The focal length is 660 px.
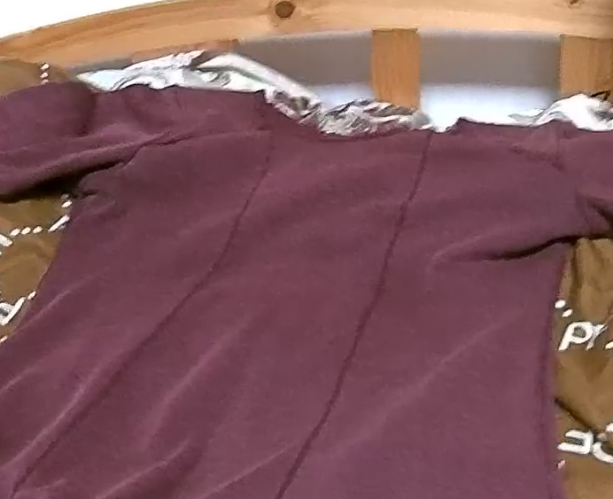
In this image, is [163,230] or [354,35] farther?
[354,35]

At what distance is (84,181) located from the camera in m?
0.497

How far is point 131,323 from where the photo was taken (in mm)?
394

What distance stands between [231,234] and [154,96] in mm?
181

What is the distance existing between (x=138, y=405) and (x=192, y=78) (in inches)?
15.35

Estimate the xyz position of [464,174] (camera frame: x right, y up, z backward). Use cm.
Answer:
(10.7, 5.4, -44.5)

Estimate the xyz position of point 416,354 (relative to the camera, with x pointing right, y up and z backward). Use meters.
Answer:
(0.060, -0.056, -0.353)

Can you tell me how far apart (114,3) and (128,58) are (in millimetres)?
92

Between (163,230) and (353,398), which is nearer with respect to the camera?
(353,398)

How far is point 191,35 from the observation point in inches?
25.42

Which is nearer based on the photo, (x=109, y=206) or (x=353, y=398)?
(x=353, y=398)

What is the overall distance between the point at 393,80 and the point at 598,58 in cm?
20.1

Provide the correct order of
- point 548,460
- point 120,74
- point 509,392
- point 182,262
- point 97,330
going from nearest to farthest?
point 548,460 → point 509,392 → point 97,330 → point 182,262 → point 120,74

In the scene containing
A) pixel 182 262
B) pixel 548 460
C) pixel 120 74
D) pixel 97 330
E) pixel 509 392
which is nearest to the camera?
pixel 548 460

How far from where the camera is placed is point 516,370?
32.7 centimetres

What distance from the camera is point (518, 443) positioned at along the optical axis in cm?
28.4

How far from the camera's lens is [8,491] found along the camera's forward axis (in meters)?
0.278

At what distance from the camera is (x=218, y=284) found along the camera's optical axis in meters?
0.422

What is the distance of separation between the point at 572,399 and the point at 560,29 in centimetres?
40.7

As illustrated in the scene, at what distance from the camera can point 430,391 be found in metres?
0.323

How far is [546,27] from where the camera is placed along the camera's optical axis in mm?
577

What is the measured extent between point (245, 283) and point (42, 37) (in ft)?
1.455

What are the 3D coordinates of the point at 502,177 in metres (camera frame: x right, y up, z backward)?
(0.130, 0.052, -0.432)
